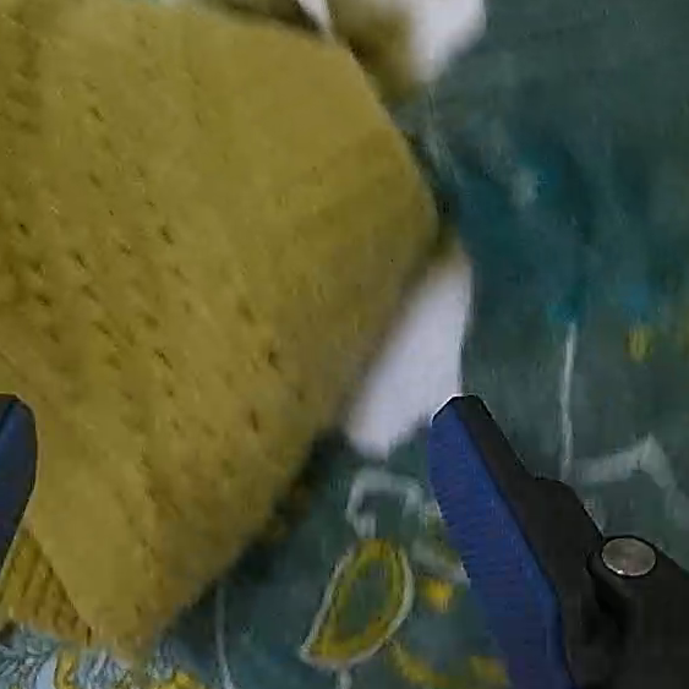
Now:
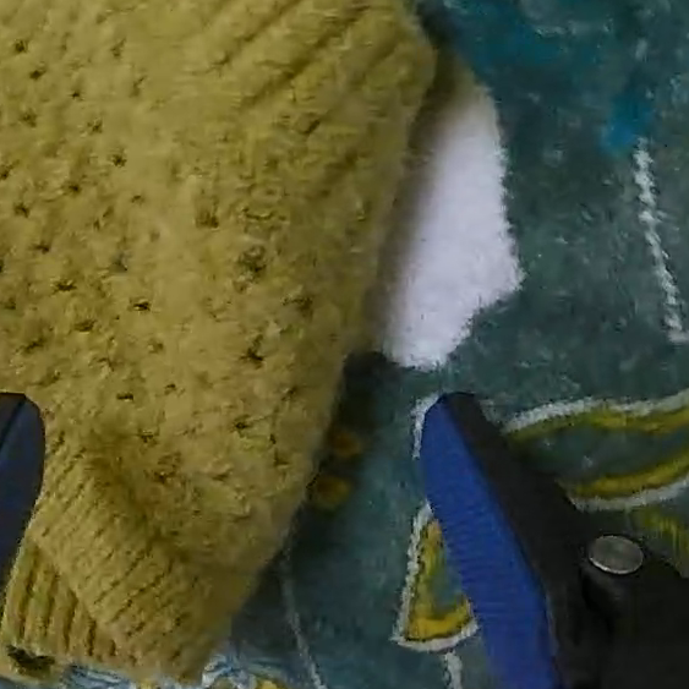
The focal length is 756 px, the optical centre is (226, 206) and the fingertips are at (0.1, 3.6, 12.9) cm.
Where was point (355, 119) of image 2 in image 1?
[371, 264]
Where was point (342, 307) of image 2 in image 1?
[325, 398]
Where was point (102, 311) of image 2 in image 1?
[129, 355]
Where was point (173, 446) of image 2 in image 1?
[169, 474]
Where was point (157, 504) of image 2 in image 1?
[144, 515]
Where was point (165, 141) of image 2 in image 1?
[219, 238]
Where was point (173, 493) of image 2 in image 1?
[160, 509]
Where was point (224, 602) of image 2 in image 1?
[176, 601]
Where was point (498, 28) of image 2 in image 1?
[491, 213]
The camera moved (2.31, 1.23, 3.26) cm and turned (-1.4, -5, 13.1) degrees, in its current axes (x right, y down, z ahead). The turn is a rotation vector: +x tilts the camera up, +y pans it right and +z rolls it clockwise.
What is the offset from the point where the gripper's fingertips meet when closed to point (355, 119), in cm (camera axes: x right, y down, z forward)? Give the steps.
In image 1: (371, 264)
Lens distortion: small
With the camera's turn undone = (371, 264) rotated by (1.4, 5, -13.1) degrees = (448, 204)
Parallax in x = 448 − 355 = 93 px
Pixels from centre = 448 − 226 = 222 px
Depth = (focal length × move right − pixels from centre × move ahead) / parallax = (756 × 2.31 − 222 × 3.26) / 93 = (1746.36 − 723.72) / 93 = 1022.64 / 93 = 11.0 cm
Right of the camera = (x − centre x) × depth / focal length = (355 − 226) × 11.0 / 756 = 1.9 cm
Down from the camera = (y − centre y) × depth / focal length = (119 − 206) × 11.0 / 756 = -1.3 cm
Offset = (right, down, depth) − fingertips = (1.9, -1.3, 11.0) − (0.1, 3.6, 12.9) = (1.8, -4.9, -1.9) cm
Between the fingers? no
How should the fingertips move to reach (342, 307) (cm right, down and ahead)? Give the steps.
In image 1: (325, 398)
Lens distortion: small
With the camera's turn undone = (325, 398) rotated by (1.4, 5, -13.1) degrees = (431, 347)
Parallax in x = 431 − 342 = 89 px
Pixels from centre = 431 − 226 = 205 px
Depth = (focal length × move right − pixels from centre × move ahead) / parallax = (756 × 2.31 − 205 × 3.26) / 89 = (1746.36 − 668.3) / 89 = 1078.06 / 89 = 12.1 cm
Right of the camera = (x − centre x) × depth / focal length = (342 − 226) × 12.1 / 756 = 1.9 cm
Down from the camera = (y − centre y) × depth / focal length = (307 − 206) × 12.1 / 756 = 1.6 cm
Offset = (right, down, depth) − fingertips = (1.9, 1.6, 12.1) − (0.1, 3.6, 12.9) = (1.8, -2.0, -0.8) cm
Between the fingers? no
